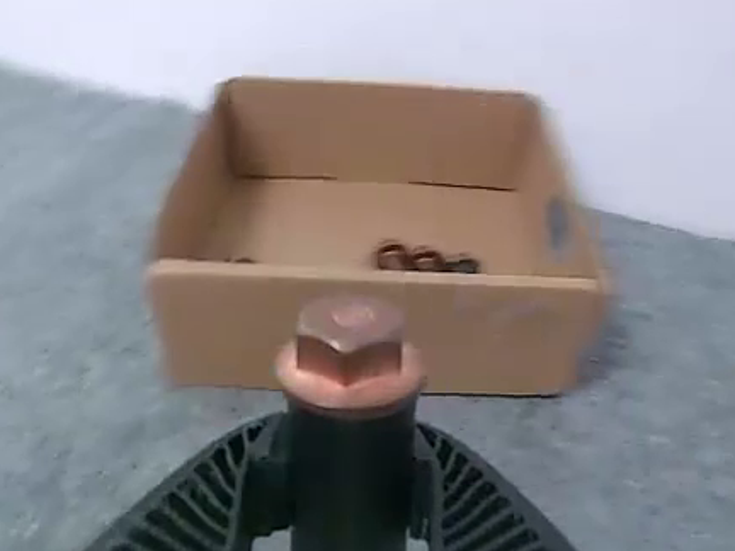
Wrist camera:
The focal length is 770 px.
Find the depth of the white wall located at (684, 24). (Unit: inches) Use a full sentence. The white wall located at (684, 24) sits 16.4 in from the camera.
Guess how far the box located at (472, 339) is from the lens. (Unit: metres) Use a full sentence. The camera is separated from the box located at (472, 339) by 0.334 m.
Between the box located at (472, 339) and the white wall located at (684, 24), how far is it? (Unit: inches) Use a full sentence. Taking depth into account, the white wall located at (684, 24) and the box located at (472, 339) are 8.8 in apart.
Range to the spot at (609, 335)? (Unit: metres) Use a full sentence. Relative to the camera, the spot at (609, 335) sits at a depth of 0.393 m.
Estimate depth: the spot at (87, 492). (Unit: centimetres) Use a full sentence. The camera sees the spot at (87, 492) at a depth of 30.7 cm.
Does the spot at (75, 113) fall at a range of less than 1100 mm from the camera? yes
